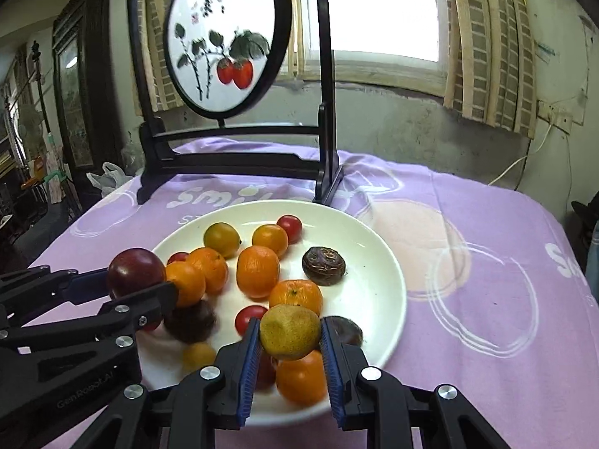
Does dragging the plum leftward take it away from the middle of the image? Yes
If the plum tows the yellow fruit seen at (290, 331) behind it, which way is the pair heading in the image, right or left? Left
